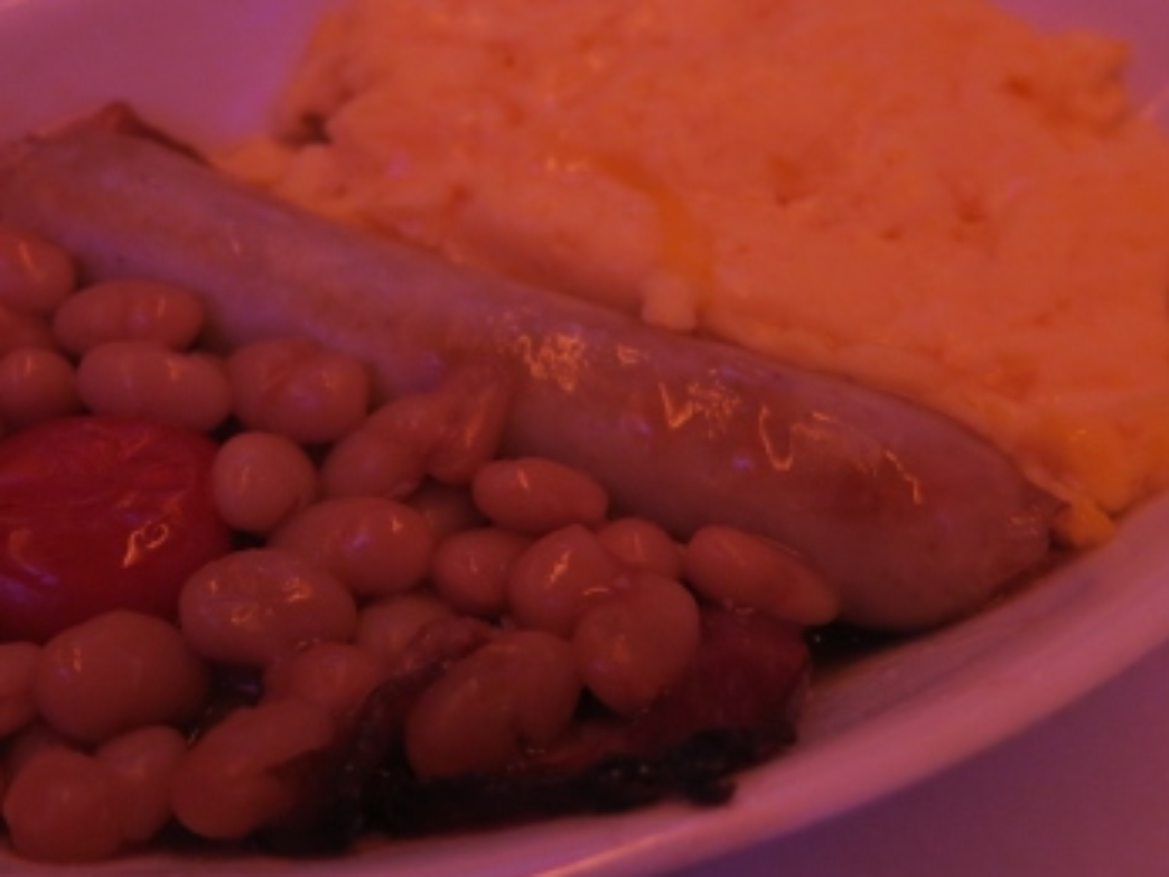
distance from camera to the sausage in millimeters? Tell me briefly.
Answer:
The sausage appears at a camera distance of 161mm.
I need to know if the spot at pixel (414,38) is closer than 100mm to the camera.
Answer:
No.
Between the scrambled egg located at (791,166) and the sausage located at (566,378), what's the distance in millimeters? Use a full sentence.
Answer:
The estimated distance from the sausage located at (566,378) to the scrambled egg located at (791,166) is 38mm.
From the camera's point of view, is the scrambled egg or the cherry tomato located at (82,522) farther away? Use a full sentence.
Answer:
Of the cherry tomato located at (82,522) and the scrambled egg, the more distant from the viewpoint is the scrambled egg.
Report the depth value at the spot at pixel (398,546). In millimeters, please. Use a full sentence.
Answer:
The picture puts the spot at pixel (398,546) at a depth of 155mm.
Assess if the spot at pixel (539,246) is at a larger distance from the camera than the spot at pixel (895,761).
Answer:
Yes.
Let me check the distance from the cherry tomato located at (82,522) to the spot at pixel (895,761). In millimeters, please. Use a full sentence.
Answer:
distance from the cherry tomato located at (82,522) to the spot at pixel (895,761) is roughly 71mm
